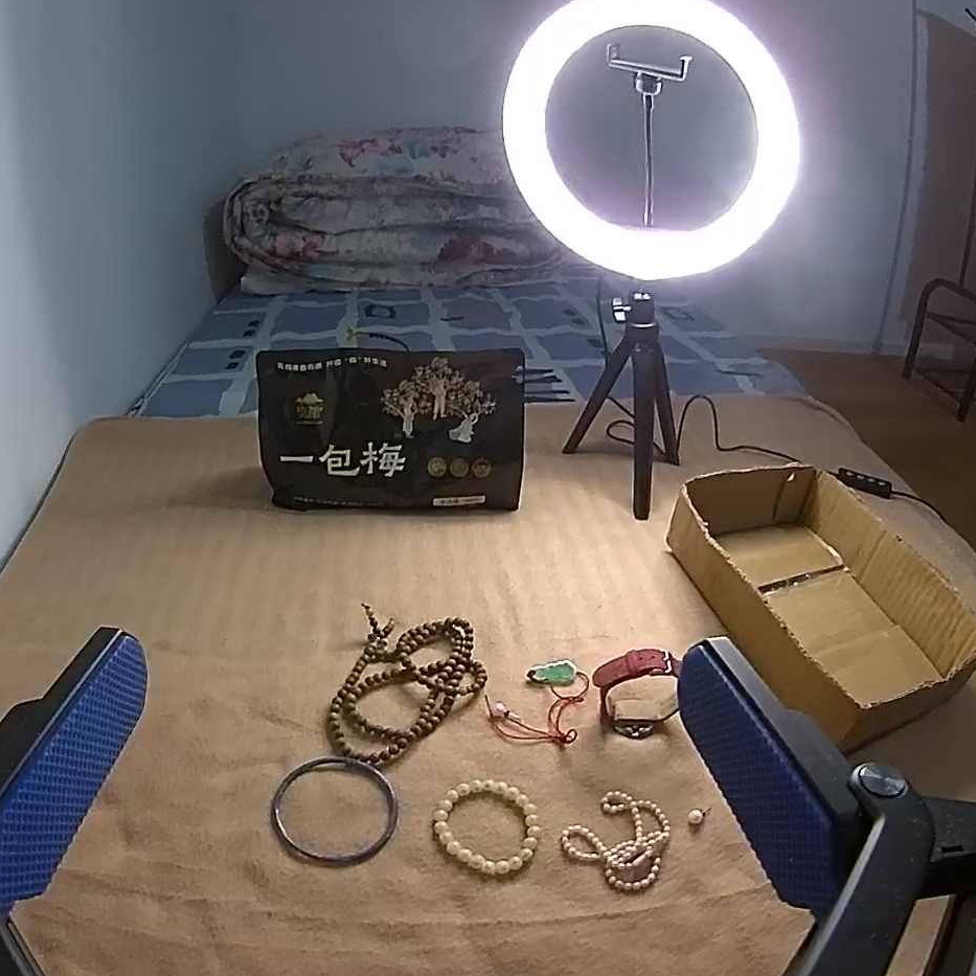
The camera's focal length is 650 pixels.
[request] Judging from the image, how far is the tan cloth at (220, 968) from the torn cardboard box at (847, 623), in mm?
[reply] 493 mm
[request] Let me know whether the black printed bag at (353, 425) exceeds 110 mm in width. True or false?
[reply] true
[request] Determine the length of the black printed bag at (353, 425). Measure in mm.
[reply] 233 mm
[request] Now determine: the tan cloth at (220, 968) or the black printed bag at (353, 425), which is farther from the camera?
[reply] the black printed bag
